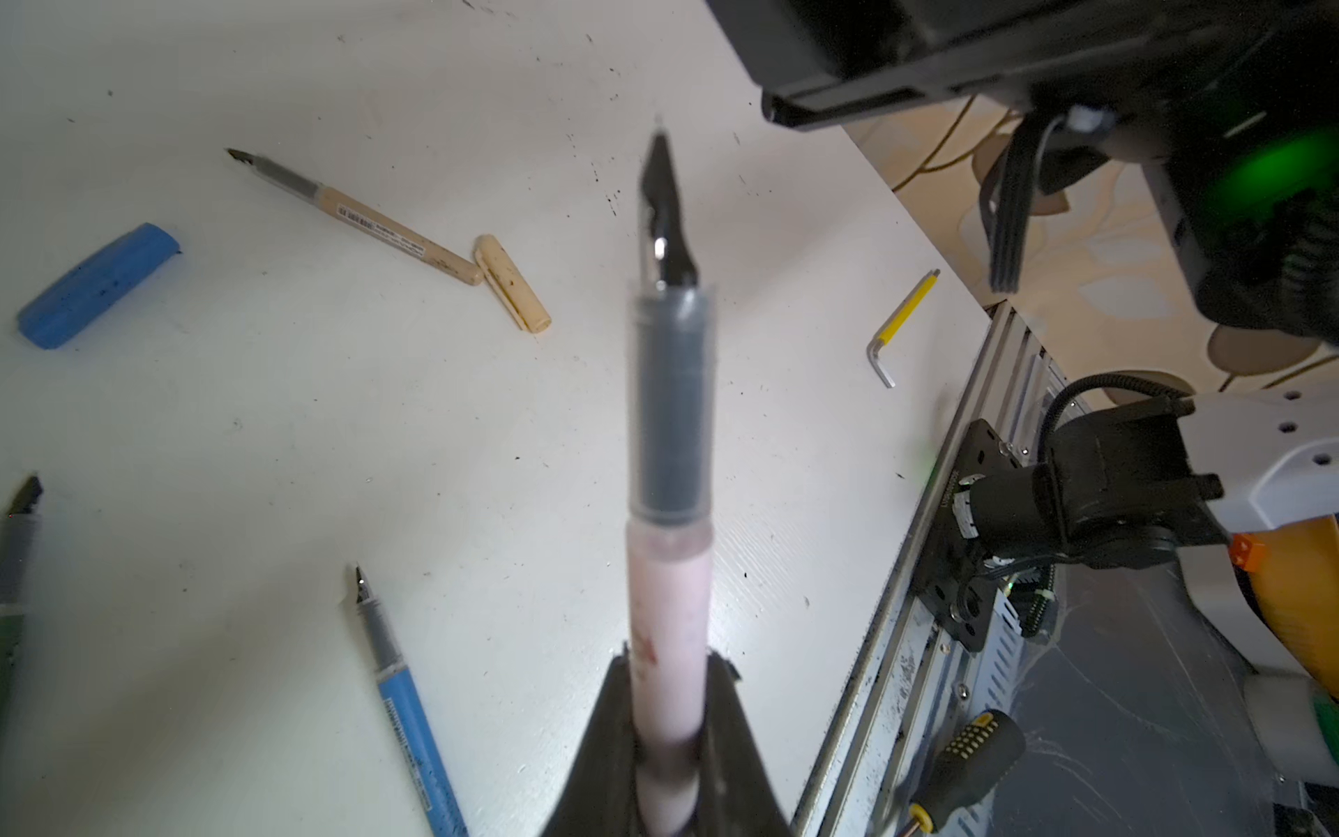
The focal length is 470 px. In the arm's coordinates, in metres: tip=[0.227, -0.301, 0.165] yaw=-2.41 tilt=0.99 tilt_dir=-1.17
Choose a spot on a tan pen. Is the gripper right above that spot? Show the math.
Tan pen: at (328, 199)
Spot straight below the gripper: (518, 670)
Offset right in the picture ~ -0.124 m
Offset up in the picture ~ 0.200 m
Picture right, in the arm's axes = (cos(yaw), sin(yaw)) = (cos(-2.41), sin(-2.41)) = (-0.744, -0.668)
Picture up, in the arm's axes = (-sin(yaw), cos(yaw)) = (0.668, -0.744)
Move = offset right * picture right + offset up * picture up = -0.124 * (-0.744, -0.668) + 0.200 * (0.668, -0.744) = (0.226, -0.066) m
Target = tip + move = (0.227, -0.301) + (0.226, -0.066) = (0.453, -0.367) m
Length of the move = sqrt(0.226**2 + (-0.066)**2) = 0.235 m
Lined up (within 0.02 m)? 0.235 >= 0.02, so no
